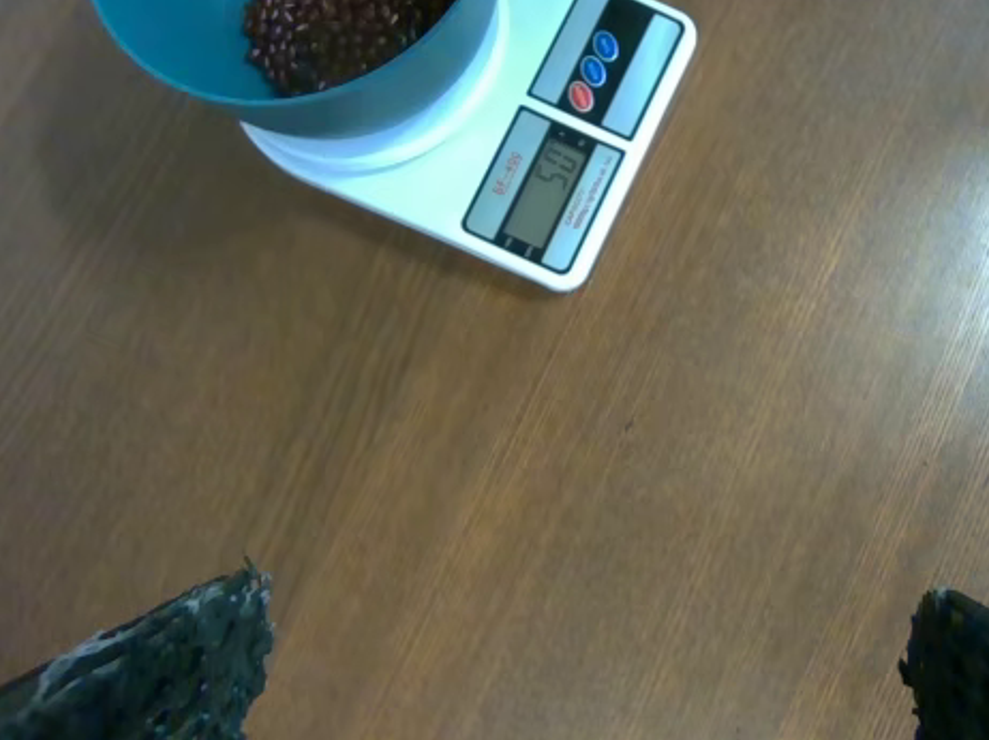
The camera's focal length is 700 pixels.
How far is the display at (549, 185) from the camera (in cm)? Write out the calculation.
Actual size ≈ 5.1 cm
Opposite edges: (523, 240), (569, 146)
Size in the image = √((569 - 523)² + (240 - 146)²) = 105 px
Depth = focal length · actual size / size in the image = 700 · 5.1 / 105 = 34.0 cm
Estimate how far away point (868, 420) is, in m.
0.320
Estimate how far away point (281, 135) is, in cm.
31.6
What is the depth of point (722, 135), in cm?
34.8
